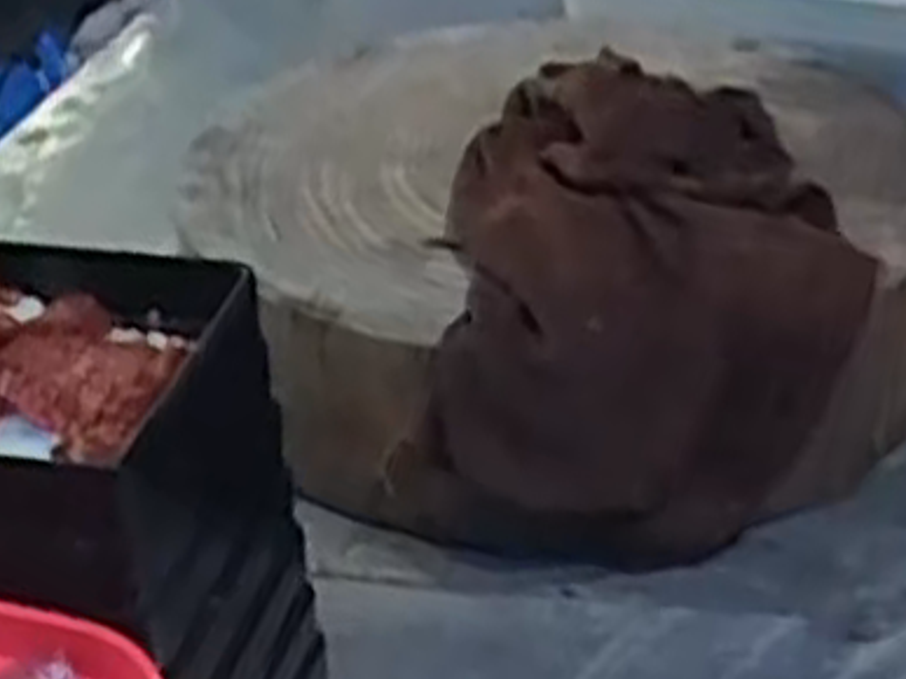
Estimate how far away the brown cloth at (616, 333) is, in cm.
77.5
